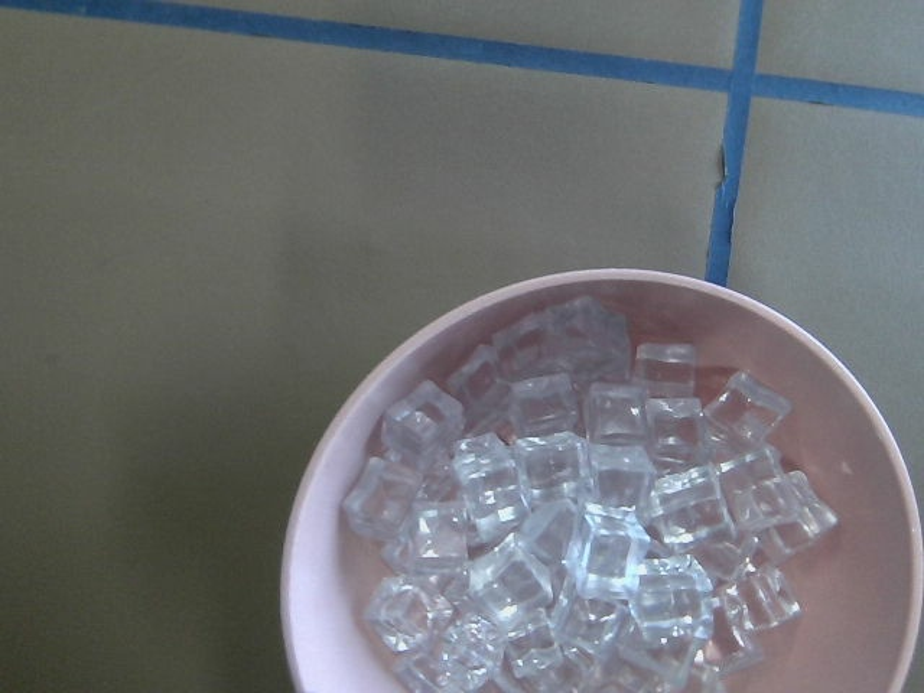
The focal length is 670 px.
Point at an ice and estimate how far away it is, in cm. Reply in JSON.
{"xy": [377, 504], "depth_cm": 24.8}
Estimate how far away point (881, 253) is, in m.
0.305
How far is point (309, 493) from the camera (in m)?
0.202
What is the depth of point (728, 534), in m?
0.239
